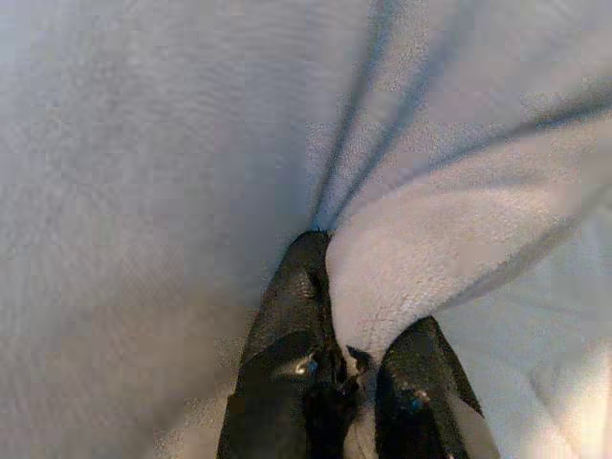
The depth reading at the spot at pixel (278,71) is seven centimetres.
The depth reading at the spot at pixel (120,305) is six centimetres.
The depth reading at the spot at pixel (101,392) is seven centimetres.
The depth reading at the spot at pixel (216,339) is eight centimetres.
